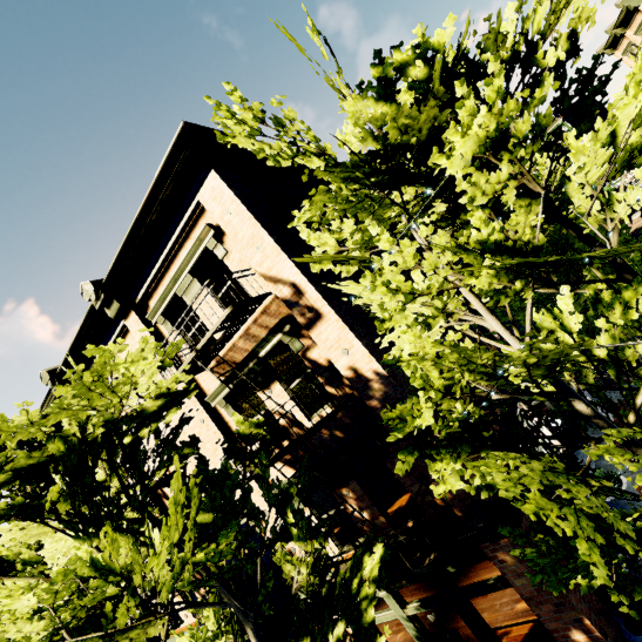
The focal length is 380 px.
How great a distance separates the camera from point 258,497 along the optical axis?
33.8 ft

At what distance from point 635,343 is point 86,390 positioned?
20.6ft

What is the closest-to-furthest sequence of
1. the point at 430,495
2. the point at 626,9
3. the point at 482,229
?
the point at 482,229
the point at 430,495
the point at 626,9

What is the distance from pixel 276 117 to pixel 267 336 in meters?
5.14

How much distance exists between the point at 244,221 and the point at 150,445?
28.7 ft

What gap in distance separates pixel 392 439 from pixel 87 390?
392cm

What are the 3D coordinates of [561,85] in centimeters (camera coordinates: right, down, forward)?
(314, -311, 497)

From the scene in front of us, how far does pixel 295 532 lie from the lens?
5321mm

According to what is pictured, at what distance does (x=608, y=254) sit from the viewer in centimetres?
432

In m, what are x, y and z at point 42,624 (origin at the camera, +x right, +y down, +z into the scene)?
(-3.14, 3.40, 4.22)

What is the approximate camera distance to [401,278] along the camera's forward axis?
15.6ft

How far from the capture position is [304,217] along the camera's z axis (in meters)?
7.86

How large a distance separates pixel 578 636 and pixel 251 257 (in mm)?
9331

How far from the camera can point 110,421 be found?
5.33 meters

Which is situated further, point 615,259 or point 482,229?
point 615,259

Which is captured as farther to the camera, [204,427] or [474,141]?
[204,427]

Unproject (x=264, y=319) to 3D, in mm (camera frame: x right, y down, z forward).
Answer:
(-1397, -50, 9045)

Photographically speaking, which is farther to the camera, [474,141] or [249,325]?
[249,325]

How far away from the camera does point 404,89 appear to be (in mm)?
6428

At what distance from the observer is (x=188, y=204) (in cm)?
926

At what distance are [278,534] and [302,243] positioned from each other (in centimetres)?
645

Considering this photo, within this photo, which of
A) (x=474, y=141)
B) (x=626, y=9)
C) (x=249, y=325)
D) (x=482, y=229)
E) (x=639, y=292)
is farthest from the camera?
(x=626, y=9)

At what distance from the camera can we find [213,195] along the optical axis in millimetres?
8531
